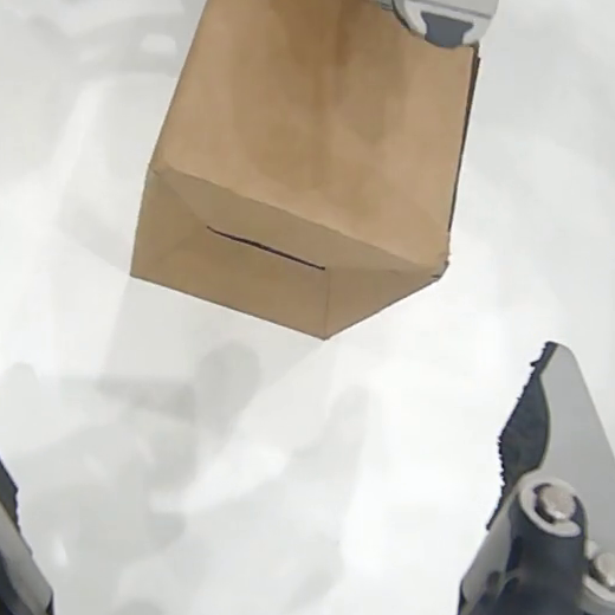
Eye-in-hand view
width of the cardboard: 8 cm
